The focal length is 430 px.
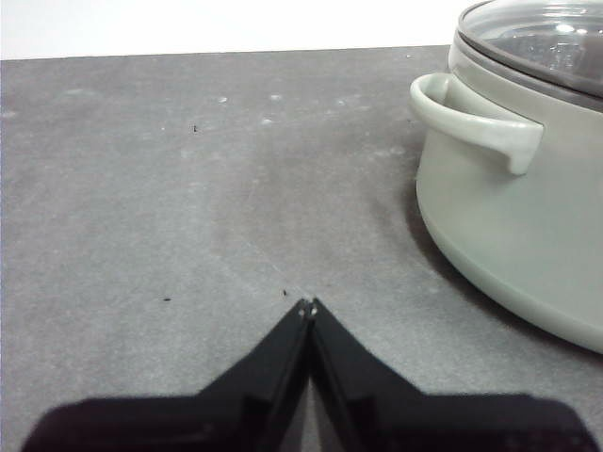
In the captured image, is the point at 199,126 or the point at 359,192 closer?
the point at 359,192

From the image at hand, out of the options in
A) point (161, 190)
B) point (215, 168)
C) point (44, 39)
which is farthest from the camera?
point (44, 39)

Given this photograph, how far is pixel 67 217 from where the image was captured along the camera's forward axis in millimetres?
325

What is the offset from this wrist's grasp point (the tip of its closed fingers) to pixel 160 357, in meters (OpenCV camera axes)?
(-0.079, 0.043, 0.096)

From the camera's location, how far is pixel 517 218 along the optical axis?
0.21 m

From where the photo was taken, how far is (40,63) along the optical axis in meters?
0.63

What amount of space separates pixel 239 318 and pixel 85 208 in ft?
0.57

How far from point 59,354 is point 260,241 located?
138mm

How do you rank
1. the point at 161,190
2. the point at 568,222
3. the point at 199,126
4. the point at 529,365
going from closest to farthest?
the point at 568,222 → the point at 529,365 → the point at 161,190 → the point at 199,126

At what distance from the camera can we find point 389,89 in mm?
554

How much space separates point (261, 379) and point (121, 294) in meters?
0.21

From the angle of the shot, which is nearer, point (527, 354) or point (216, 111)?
point (527, 354)

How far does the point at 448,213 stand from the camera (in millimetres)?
250

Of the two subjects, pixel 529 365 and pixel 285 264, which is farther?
pixel 285 264

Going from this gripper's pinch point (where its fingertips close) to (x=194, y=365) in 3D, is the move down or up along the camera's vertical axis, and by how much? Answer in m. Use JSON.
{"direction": "down", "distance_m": 0.046}

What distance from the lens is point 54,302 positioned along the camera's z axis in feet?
0.85

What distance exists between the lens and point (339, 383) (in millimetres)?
82

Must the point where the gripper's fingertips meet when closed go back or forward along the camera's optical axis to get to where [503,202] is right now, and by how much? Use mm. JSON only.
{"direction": "forward", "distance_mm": 76}

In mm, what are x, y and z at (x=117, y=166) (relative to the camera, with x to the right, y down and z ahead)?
(-173, -55, 389)

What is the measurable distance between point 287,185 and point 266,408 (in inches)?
11.98

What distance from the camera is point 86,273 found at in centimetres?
27.8

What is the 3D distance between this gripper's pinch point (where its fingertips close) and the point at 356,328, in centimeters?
12.1

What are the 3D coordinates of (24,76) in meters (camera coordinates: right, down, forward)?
(-0.385, -0.203, 0.580)

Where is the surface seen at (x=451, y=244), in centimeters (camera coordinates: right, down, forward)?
(8.4, 1.0, 25.1)

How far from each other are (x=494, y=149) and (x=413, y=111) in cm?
4.4

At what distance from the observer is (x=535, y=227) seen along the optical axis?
0.20m

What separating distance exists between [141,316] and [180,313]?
22mm
